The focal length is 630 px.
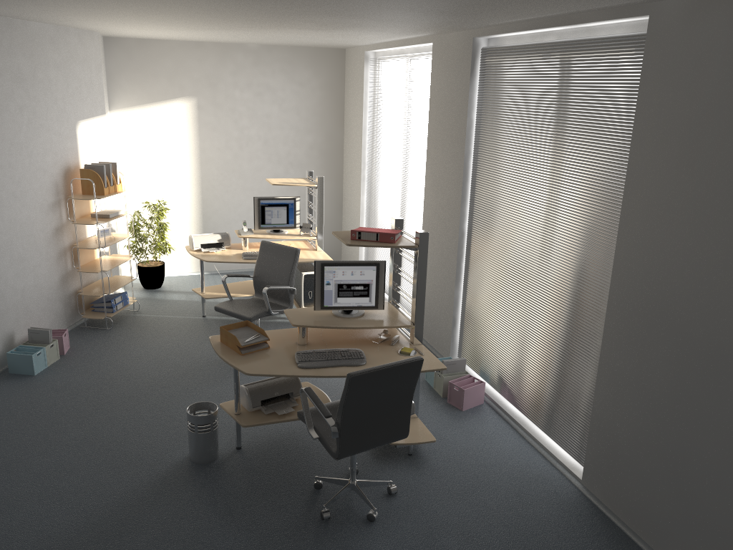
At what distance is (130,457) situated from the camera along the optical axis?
4.41m

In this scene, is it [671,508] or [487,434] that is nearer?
[671,508]

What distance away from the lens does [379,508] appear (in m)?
3.95

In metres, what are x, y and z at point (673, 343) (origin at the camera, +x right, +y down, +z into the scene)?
(1.64, 0.37, 3.39)

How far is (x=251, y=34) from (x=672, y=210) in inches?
182

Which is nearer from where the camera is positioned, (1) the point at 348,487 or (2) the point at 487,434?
(1) the point at 348,487

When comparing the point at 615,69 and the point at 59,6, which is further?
the point at 59,6

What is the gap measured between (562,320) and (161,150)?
572 cm

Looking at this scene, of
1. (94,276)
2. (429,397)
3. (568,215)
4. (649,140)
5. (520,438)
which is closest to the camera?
(649,140)

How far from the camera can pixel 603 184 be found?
3.93 metres

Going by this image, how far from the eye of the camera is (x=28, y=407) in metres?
5.04

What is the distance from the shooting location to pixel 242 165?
845 centimetres

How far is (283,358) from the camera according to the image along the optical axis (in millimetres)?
4306

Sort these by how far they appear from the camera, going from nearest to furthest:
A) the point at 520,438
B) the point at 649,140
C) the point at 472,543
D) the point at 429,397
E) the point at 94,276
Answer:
the point at 649,140 < the point at 472,543 < the point at 520,438 < the point at 429,397 < the point at 94,276

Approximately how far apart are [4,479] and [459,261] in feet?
12.7

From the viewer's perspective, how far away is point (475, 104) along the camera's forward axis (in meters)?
5.38

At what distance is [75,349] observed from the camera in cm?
614

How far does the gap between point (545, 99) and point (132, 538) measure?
12.7 ft

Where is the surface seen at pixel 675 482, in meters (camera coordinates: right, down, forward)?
(1.67, 1.12, 3.44)

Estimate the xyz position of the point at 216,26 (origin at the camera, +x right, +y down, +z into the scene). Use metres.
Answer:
(-1.35, -2.23, 5.70)

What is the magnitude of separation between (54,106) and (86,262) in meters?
1.62

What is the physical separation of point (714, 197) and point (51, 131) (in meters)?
5.70

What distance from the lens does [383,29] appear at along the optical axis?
5.48 meters
